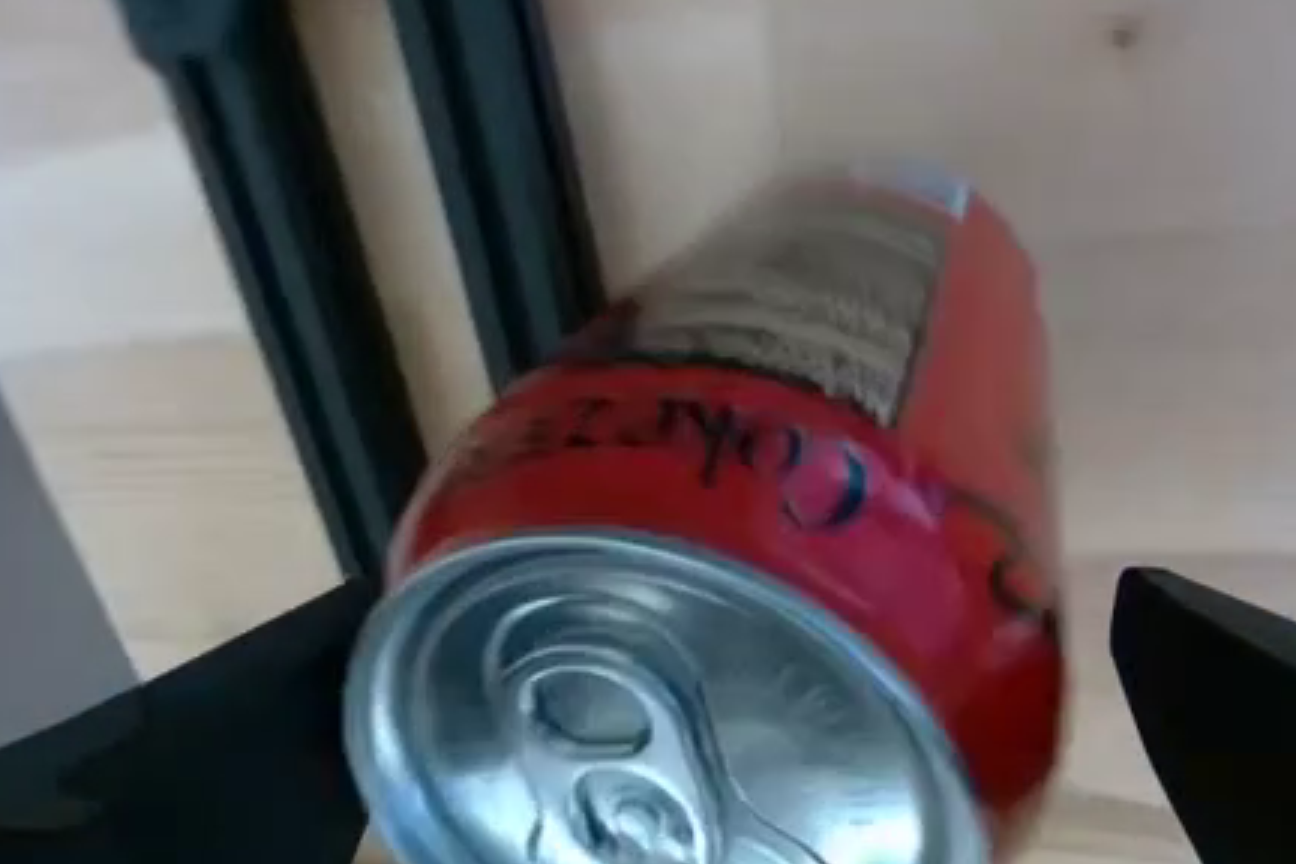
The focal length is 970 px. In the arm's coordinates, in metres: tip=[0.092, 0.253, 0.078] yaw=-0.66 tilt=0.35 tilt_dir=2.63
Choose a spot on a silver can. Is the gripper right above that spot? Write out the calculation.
Silver can: pixel (661, 772)
Where the gripper would land: (755, 608)
Gap right in the picture ≈ 0.001 m
Gap up in the picture ≈ 0.006 m (as if seen from straight overhead; perspective puts the point's pixel below the landing spot)
Picture right, in the arm's axes = (cos(yaw), sin(yaw)) = (cos(-0.66), sin(-0.66)) = (0.790, -0.613)
Picture up, in the arm's axes = (-sin(yaw), cos(yaw)) = (0.613, 0.790)
Move = gap right × picture right + gap up × picture up = 0.001 × (0.790, -0.613) + 0.006 × (0.613, 0.790) = (0.004, 0.004) m
Goal = tip + move = (0.092, 0.253) + (0.004, 0.004) = (0.096, 0.257) m
Distance to move = √(0.004² + 0.004²) = 0.006 m
Lined up (within 0.02 m)? 0.006 < 0.02, so yes
